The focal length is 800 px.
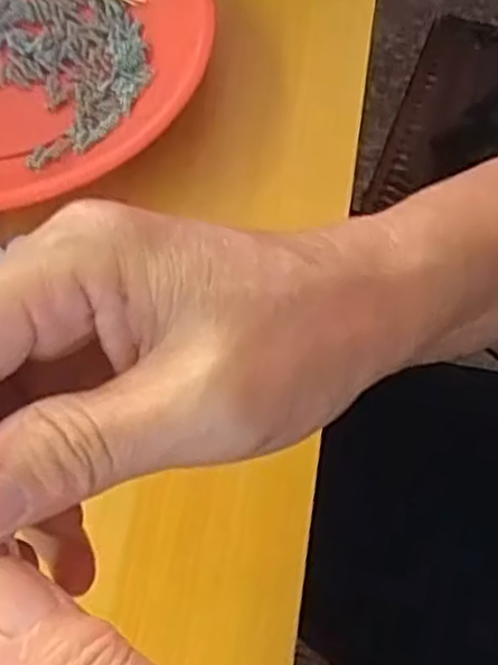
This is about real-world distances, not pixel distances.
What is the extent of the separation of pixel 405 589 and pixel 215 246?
0.929ft

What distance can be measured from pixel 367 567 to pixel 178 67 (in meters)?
0.258

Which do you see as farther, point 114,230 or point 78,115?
point 78,115

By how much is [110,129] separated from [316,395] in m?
0.204

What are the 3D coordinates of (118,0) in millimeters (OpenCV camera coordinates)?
(-62, -155, 381)

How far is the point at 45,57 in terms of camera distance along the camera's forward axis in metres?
0.364

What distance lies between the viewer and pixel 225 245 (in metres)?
0.183

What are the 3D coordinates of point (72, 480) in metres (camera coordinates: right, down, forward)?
(-0.037, 0.031, 0.165)

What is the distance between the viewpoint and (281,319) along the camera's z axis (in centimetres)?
17.6

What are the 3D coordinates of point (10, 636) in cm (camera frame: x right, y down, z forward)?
(-4.7, 6.1, 15.2)

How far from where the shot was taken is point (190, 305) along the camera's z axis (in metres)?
0.172

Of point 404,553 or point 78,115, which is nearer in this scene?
point 78,115

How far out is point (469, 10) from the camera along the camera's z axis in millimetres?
1195

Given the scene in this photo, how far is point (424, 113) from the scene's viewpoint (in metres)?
0.625

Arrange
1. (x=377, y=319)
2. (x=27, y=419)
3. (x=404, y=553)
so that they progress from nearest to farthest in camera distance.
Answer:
(x=27, y=419) → (x=377, y=319) → (x=404, y=553)

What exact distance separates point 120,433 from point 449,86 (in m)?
0.541

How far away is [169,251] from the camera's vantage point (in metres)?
0.175

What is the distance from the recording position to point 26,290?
166 mm

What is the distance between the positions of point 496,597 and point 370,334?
0.256 metres

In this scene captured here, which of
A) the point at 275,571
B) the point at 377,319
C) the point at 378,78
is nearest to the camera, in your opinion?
the point at 377,319

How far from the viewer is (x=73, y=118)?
35.2 cm

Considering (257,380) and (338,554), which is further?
(338,554)

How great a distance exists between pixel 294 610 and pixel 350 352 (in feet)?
0.391
